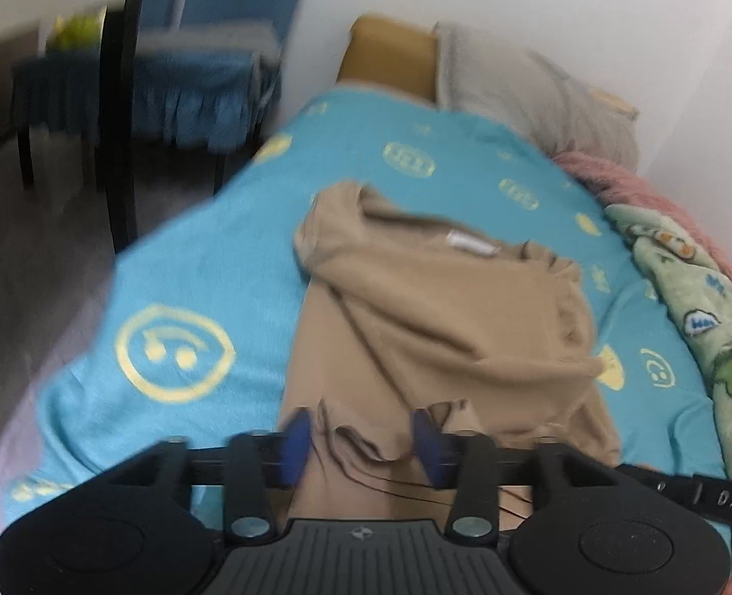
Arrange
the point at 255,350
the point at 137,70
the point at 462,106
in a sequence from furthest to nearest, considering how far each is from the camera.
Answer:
the point at 462,106 → the point at 137,70 → the point at 255,350

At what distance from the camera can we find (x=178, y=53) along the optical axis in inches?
23.93

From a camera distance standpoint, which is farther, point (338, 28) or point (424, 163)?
point (338, 28)

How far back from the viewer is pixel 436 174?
0.50 m

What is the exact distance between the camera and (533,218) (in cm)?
51.8

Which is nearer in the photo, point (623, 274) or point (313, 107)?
point (623, 274)

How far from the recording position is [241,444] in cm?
9.0

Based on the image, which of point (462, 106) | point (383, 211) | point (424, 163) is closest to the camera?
point (383, 211)

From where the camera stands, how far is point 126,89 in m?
0.46

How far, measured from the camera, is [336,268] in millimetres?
252

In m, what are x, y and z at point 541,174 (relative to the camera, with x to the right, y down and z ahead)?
(0.380, -0.272, 0.730)

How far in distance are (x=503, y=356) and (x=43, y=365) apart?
28.92 inches

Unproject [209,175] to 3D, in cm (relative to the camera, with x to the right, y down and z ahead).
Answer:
(-46.8, -37.5, 103.2)

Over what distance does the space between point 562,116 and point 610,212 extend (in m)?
0.31

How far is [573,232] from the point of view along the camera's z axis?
559mm

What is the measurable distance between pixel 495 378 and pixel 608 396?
177mm

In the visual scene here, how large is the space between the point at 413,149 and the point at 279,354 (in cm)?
43.8

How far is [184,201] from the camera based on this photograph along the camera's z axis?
3.014 feet

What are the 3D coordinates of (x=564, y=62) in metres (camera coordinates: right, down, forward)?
(0.597, -0.727, 0.869)

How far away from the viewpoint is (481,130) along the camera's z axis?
2.400 feet

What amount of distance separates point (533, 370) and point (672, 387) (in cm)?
37.8

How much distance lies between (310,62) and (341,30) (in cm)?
14.0

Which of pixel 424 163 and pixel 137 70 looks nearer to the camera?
pixel 424 163
